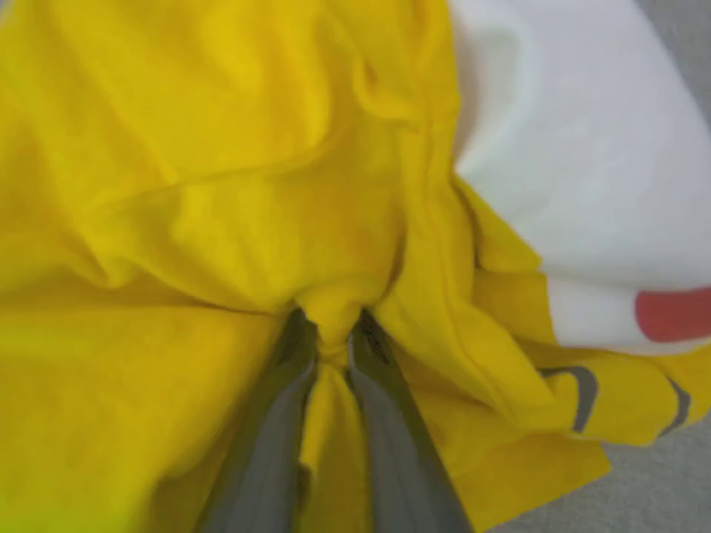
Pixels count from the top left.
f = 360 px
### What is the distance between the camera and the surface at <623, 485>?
Its depth is about 118 mm.

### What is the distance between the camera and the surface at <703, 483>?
Its depth is about 122 mm.

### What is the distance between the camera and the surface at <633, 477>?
Its depth is about 119 mm.

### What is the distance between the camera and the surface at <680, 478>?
Its depth is about 121 mm.

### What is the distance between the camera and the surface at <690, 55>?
Its depth is about 171 mm.

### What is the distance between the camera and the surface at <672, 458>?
Its depth is about 122 mm.

